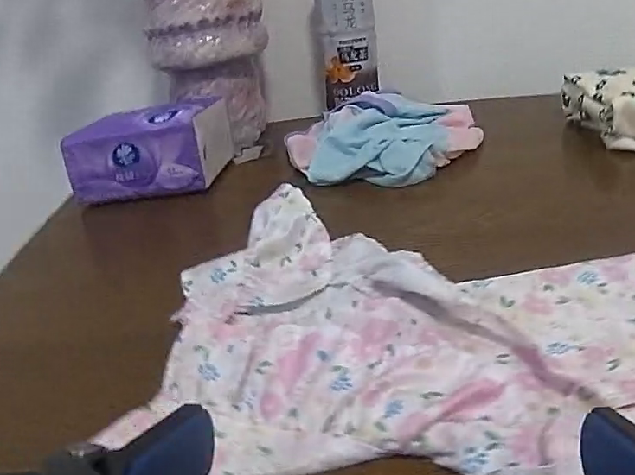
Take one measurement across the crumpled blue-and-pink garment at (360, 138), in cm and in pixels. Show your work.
Real size ≈ 17.6 cm
Edge pixels: (289, 138), (482, 140)
Apparent size = sqrt((482 - 289)^2 + (140 - 138)^2) = 193 px
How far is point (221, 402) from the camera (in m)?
0.270
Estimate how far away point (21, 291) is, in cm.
41.5
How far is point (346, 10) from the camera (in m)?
0.650
